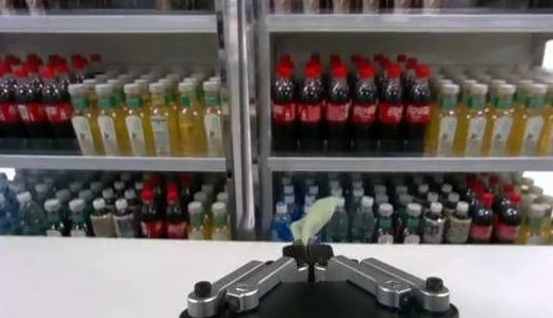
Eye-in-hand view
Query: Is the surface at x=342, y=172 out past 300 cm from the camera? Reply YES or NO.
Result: NO.
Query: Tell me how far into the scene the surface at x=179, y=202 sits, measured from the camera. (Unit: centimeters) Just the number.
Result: 103.8
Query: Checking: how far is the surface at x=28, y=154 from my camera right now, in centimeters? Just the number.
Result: 101.8
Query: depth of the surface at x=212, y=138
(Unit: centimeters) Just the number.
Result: 97.3
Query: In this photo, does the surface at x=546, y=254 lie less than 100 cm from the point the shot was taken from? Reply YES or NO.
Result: YES.
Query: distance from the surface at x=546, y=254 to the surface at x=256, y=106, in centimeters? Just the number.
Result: 67.8
